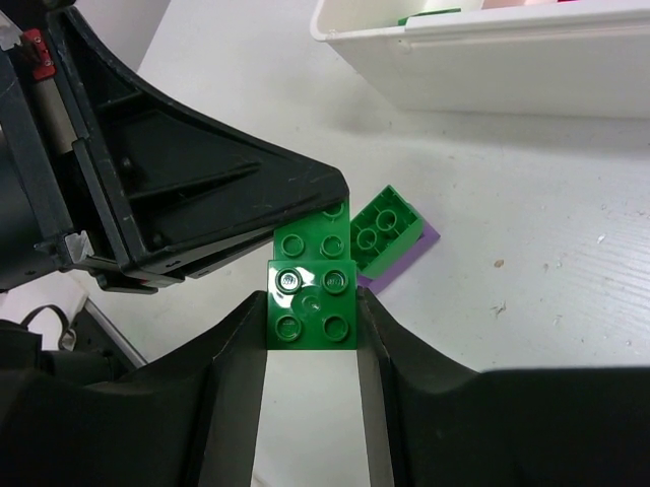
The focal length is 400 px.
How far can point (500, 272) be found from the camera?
234 mm

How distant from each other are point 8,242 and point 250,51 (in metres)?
0.34

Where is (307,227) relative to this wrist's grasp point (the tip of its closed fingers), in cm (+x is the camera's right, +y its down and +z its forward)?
(-0.3, -2.7, 1.0)

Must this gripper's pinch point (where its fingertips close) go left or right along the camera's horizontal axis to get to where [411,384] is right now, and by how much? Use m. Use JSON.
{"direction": "right", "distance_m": 0.018}

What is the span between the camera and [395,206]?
23.9 centimetres

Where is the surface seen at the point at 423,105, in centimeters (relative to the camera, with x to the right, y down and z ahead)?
(6.6, -9.8, 27.6)

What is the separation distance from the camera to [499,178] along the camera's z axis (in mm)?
247

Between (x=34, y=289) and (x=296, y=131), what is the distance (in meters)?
0.45

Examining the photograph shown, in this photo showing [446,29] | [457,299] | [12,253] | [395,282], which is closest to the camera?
[12,253]

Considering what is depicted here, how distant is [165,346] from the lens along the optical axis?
0.37 metres

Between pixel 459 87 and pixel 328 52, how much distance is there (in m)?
0.16

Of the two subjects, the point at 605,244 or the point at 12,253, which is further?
the point at 605,244

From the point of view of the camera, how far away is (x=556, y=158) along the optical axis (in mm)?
232

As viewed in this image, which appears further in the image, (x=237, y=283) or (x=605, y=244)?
(x=237, y=283)

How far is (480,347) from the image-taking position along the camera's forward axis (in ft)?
0.75

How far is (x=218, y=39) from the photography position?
0.45m

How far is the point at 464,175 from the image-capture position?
25.9 centimetres

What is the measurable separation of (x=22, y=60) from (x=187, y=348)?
119mm

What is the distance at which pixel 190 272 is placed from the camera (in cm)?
17.5

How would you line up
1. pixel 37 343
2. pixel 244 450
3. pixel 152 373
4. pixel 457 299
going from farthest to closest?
pixel 37 343, pixel 457 299, pixel 244 450, pixel 152 373

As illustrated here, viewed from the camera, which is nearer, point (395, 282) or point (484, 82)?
point (484, 82)

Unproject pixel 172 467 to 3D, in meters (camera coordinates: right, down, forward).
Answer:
(-0.024, 0.034, 0.061)

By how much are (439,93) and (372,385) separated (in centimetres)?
21.5

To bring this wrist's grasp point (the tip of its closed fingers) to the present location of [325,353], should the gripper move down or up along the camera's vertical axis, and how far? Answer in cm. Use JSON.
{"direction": "down", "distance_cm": 5.6}

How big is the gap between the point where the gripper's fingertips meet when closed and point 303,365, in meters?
0.16

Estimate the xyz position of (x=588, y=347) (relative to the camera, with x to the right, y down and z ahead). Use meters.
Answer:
(0.133, 0.052, 0.202)

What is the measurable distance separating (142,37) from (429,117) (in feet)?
1.67
